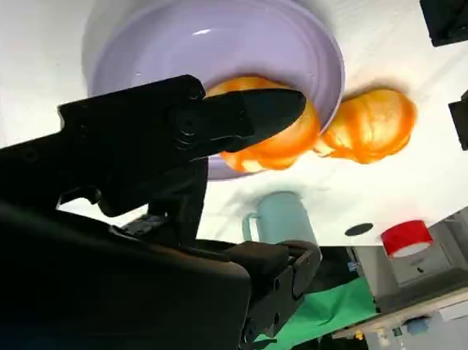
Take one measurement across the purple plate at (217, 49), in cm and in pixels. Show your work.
Physical size ≈ 16.2 cm
Edge pixels: (114, 36), (343, 70)
Size in pixels = √((343 − 114)² + (70 − 36)²) = 232 px
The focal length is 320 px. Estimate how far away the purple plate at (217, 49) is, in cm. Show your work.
Distance = focal length × physical size / size in pixels = 320 × 16.2 / 232 = 22.3 cm
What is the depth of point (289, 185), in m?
0.431
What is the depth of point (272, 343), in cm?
118.1
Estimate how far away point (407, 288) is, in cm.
183.4
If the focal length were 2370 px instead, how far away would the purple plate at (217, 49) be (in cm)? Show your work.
Distance = focal length × physical size / size in pixels = 2370 × 16.2 / 232 = 165.5 cm
